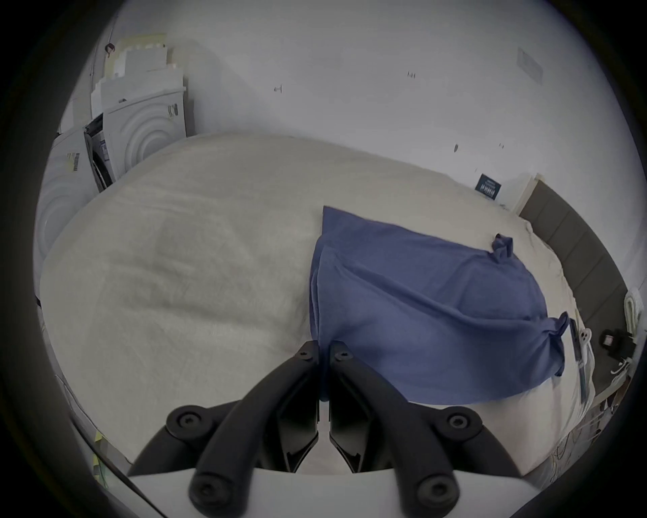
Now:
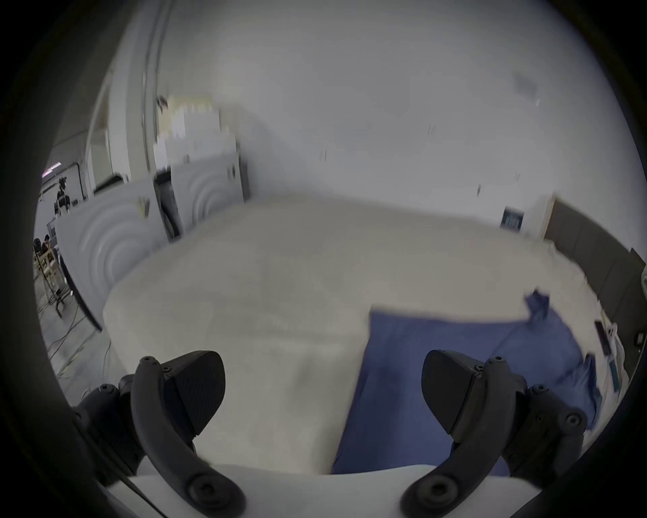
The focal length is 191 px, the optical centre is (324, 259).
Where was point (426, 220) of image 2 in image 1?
[390, 167]
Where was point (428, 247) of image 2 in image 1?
[389, 194]
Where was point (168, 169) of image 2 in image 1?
[101, 114]
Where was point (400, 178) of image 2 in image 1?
[366, 119]
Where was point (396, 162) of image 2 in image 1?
[363, 101]
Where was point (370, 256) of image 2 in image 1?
[308, 196]
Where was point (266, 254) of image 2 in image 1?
[178, 196]
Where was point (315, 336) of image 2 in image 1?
[203, 312]
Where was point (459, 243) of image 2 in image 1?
[428, 196]
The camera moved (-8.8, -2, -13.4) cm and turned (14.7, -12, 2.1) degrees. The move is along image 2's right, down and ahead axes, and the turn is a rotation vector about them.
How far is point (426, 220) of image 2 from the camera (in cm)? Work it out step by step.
Same point in image 1: (390, 167)
Lens distortion: too large to triangulate
Estimated depth: about 83.7 cm
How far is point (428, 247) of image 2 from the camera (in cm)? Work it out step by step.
Same point in image 1: (389, 194)
Lens distortion: too large to triangulate
Estimated depth: about 60.6 cm
